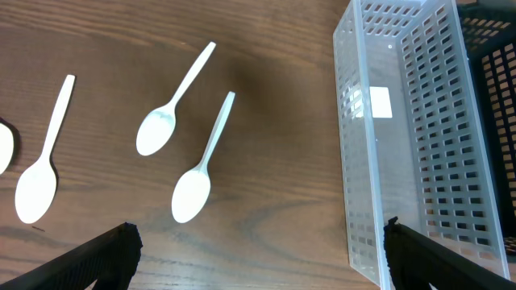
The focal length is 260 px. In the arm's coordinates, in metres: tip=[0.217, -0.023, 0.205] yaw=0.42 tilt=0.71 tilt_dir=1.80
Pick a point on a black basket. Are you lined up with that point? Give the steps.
Black basket: pixel (488, 23)
Spot straight below the gripper: (228, 217)
Gap right in the picture ~ 0.332 m
Gap up in the picture ~ 0.256 m
Picture right, in the arm's axes = (cos(yaw), sin(yaw)) = (cos(0.42), sin(0.42)) = (0.913, 0.408)
Picture up, in the arm's axes = (-sin(yaw), cos(yaw)) = (-0.408, 0.913)
Move = gap right * picture right + gap up * picture up = 0.332 * (0.913, 0.408) + 0.256 * (-0.408, 0.913) = (0.199, 0.369) m
Target = tip + move = (0.217, -0.023) + (0.199, 0.369) = (0.416, 0.346) m
Distance to move = sqrt(0.199**2 + 0.369**2) = 0.419 m
Lined up (within 0.02 m)? 0.419 >= 0.02, so no
